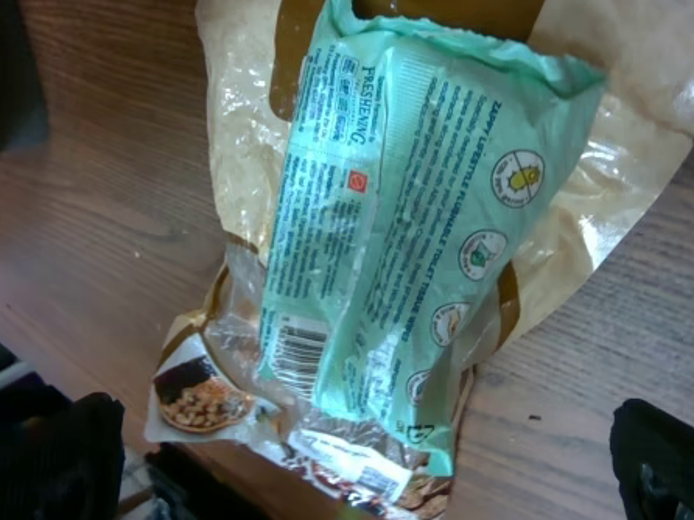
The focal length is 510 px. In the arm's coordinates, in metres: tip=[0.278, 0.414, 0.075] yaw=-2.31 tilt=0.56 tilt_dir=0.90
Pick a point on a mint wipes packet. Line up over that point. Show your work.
Mint wipes packet: at (444, 115)
Spot straight below the gripper: (458, 326)
Offset right in the picture ~ -0.012 m
Offset up in the picture ~ 0.047 m
Picture right, in the arm's axes = (cos(yaw), sin(yaw)) = (cos(-2.31), sin(-2.31)) = (-0.674, -0.739)
Picture up, in the arm's axes = (-sin(yaw), cos(yaw)) = (0.739, -0.674)
Move = offset right * picture right + offset up * picture up = -0.012 * (-0.674, -0.739) + 0.047 * (0.739, -0.674) = (0.043, -0.023) m
Goal = tip + move = (0.278, 0.414) + (0.043, -0.023) = (0.321, 0.391) m
Length of the move = sqrt(0.043**2 + (-0.023)**2) = 0.049 m
Lined up before the move (within 0.02 m)? 0.049 >= 0.02, so no
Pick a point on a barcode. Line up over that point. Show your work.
Barcode: at (299, 341)
Spot straight below the gripper: (458, 326)
Offset right in the picture ~ -0.046 m
Offset up in the picture ~ -0.021 m
Picture right, in the arm's axes = (cos(yaw), sin(yaw)) = (cos(-2.31), sin(-2.31)) = (-0.674, -0.739)
Picture up, in the arm's axes = (-sin(yaw), cos(yaw)) = (0.739, -0.674)
Move = offset right * picture right + offset up * picture up = -0.046 * (-0.674, -0.739) + (-0.021) * (0.739, -0.674) = (0.015, 0.048) m
Goal = tip + move = (0.278, 0.414) + (0.015, 0.048) = (0.293, 0.462) m
Length of the move = sqrt(0.015**2 + 0.048**2) = 0.050 m
Lined up before the move (within 0.02 m)? 0.050 >= 0.02, so no
